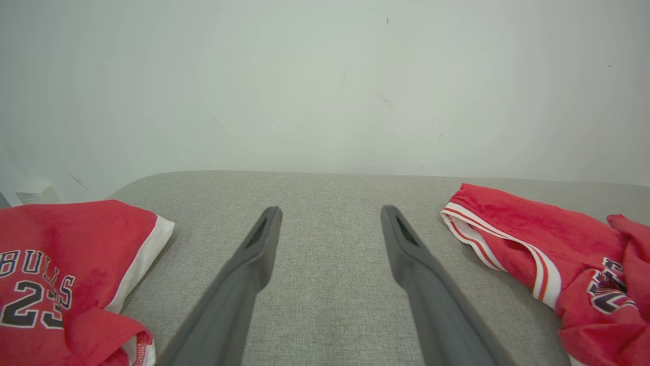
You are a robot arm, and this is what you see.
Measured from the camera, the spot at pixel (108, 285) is 189 mm away.
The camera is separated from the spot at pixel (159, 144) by 670 mm.
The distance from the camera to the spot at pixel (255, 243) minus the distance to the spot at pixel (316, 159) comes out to -606 mm.
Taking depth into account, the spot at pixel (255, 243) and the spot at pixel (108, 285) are 187 mm apart.
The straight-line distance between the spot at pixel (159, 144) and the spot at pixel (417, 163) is 716 mm.
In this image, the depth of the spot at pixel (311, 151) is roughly 679 mm.
